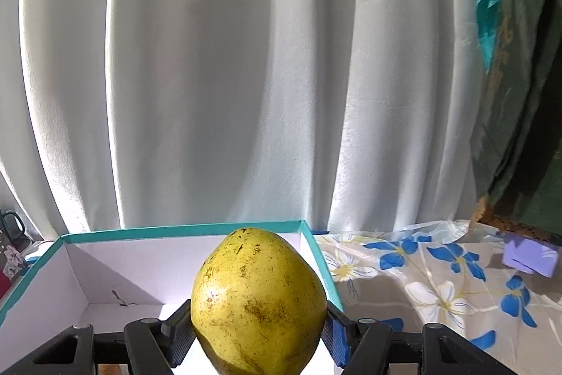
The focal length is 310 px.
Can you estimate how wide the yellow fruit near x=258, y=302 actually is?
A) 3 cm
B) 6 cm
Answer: B
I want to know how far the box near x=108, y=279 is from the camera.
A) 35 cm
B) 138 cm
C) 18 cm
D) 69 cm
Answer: A
